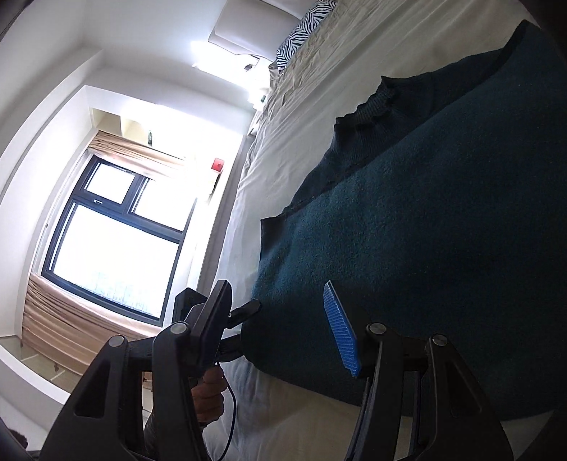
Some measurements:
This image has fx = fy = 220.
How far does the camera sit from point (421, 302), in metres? 0.14 m
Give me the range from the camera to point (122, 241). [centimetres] 205 cm
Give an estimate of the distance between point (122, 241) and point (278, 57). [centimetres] 240 cm
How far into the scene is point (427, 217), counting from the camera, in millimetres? 156 mm
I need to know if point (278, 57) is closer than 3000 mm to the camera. yep
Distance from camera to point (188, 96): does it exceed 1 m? yep
